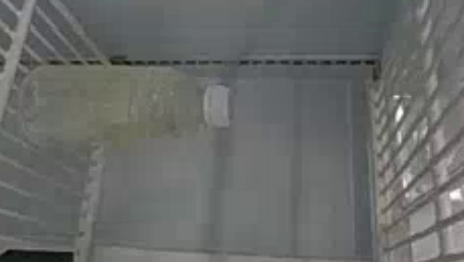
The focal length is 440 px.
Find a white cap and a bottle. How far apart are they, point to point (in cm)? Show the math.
White cap: at (215, 94), depth ≈ 31.5 cm
Bottle: at (118, 104), depth ≈ 31.0 cm
Gap in the image plane ≈ 6.8 cm
Depth gap = 31.5 - 31.0 = 0.5 cm
Straight-line distance = sqrt(gap in the image plane^2 + depth gap^2) = sqrt(6.8^2 + 0.5^2) = 6.8 cm
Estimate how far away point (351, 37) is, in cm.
40.3
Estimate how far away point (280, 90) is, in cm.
47.2
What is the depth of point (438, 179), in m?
0.236
